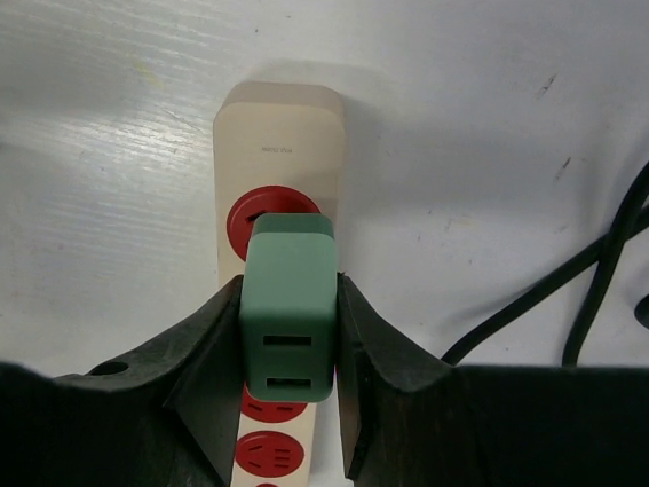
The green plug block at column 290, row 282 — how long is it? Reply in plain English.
My estimate is 5.5 centimeters.

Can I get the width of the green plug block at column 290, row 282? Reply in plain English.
About 2.5 centimeters.

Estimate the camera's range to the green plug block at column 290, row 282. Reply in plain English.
The depth is 12.3 centimeters.

